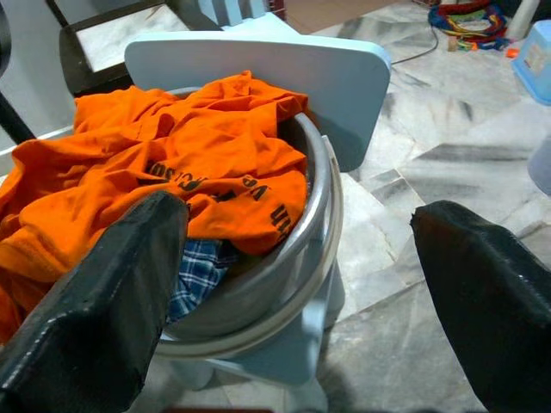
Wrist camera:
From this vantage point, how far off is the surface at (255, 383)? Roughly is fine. roughly 79 centimeters
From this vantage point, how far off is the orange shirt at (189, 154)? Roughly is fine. roughly 31 centimeters
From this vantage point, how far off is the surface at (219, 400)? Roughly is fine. roughly 78 centimeters
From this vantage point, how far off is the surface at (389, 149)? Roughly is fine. roughly 118 centimeters
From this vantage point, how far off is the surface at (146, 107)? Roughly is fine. roughly 38 centimeters
